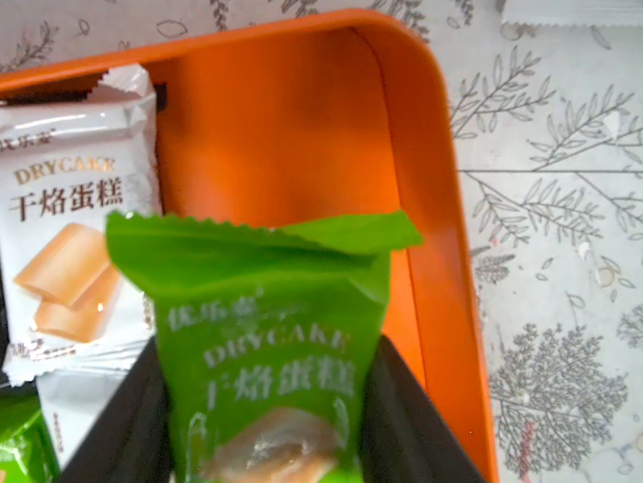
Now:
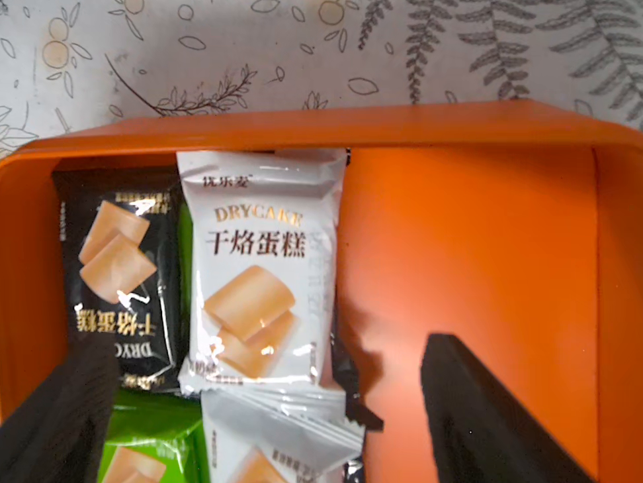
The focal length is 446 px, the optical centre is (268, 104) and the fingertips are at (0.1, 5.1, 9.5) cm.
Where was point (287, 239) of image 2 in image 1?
[102, 188]
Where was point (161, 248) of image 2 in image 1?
out of view
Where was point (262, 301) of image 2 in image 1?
[84, 258]
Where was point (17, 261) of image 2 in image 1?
out of view
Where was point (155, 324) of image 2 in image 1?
out of view
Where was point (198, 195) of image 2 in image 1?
out of view
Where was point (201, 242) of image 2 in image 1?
[4, 212]
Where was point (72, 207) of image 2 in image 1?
out of view
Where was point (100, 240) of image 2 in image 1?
out of view
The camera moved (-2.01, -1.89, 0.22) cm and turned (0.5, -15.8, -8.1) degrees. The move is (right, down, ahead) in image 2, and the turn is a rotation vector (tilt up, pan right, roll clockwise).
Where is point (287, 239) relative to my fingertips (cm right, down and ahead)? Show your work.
Match in image 1: (102, 188)
Lens distortion: small
Corrected for the turn = (102, 188) rotated by (-0.5, 15.8, 8.1) degrees = (222, 172)
Parallax in y = 172 - 239 = -67 px
Pixels from centre = 172 - 104 = 68 px
Depth = (focal length · move down - pixels from centre · move ahead) / parallax = (446 · (-1.89) - 68 · 0.22) / (-67) = (-842.94 - 14.96) / (-67) = -857.9 / (-67) = 12.8 cm
Right of the camera ≈ 0.6 cm
Down from the camera ≈ 3.6 cm
From the fingertips = (right, down, depth) - fingertips = (0.6, 3.6, 12.8) - (0.1, 5.1, 9.5) = (0.5, -1.5, 3.3) cm
Between the fingers? no
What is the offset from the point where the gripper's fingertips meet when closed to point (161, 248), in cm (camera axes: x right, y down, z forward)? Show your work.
Match in image 1: out of view, so can't triangulate
Estimated depth ≈ 14.7 cm
Right of the camera ≈ -3.5 cm
Down from the camera ≈ 4.4 cm
From the fingertips = (right, down, depth) - fingertips = (-3.5, 4.4, 14.7) - (0.1, 5.1, 9.5) = (-3.6, -0.7, 5.2) cm
Between the fingers? no
